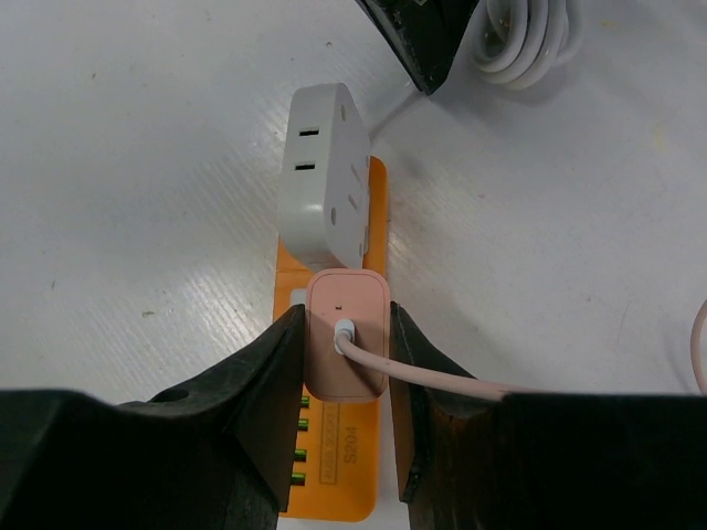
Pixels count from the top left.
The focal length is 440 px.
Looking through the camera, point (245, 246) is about 9.0 in away.
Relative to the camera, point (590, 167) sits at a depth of 8.7 in.
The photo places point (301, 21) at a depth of 9.8 in.
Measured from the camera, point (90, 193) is 9.5 in away.
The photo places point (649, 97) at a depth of 8.8 in.
